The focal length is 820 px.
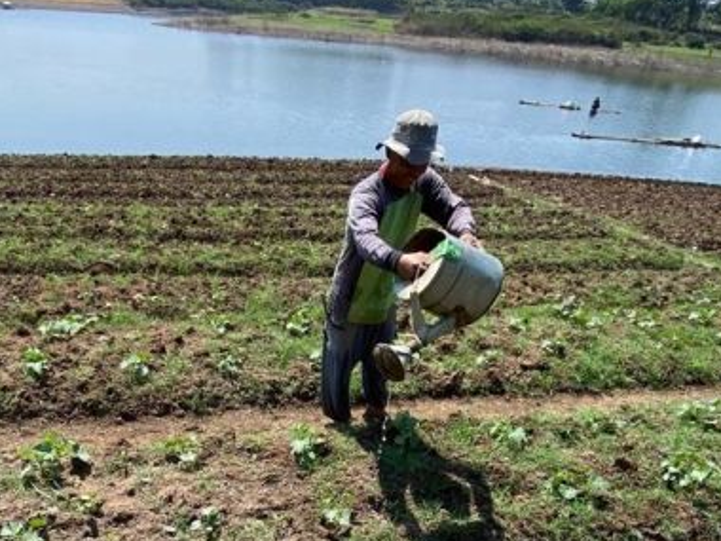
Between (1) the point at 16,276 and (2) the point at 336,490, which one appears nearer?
(2) the point at 336,490

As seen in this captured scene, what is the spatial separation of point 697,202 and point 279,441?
2174cm

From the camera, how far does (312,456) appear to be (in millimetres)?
6674

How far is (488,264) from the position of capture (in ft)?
18.4

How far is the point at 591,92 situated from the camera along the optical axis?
7199cm

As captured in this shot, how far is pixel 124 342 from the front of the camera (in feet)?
29.9

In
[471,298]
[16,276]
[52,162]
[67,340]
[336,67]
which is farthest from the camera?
[336,67]

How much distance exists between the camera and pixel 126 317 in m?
10.8

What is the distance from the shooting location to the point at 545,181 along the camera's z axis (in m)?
27.2

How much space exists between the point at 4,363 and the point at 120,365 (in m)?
1.19

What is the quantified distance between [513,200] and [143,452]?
16922mm

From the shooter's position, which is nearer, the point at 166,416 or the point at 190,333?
the point at 166,416

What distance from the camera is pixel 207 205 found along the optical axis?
712 inches

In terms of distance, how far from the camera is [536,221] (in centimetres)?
1955

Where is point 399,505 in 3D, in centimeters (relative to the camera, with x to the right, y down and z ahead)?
(29, 182, 636)

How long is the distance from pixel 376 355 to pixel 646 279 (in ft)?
33.1

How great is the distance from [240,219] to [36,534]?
11969 millimetres

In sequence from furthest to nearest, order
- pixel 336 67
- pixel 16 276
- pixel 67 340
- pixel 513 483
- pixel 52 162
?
1. pixel 336 67
2. pixel 52 162
3. pixel 16 276
4. pixel 67 340
5. pixel 513 483

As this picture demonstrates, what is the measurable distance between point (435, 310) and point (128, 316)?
21.1 ft

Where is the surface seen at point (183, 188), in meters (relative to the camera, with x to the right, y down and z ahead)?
(-4.29, -1.97, 19.48)

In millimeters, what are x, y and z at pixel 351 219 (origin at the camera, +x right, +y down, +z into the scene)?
(-66, -359, 5763)

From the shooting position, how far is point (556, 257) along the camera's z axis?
16242 mm

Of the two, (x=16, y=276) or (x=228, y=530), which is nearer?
(x=228, y=530)
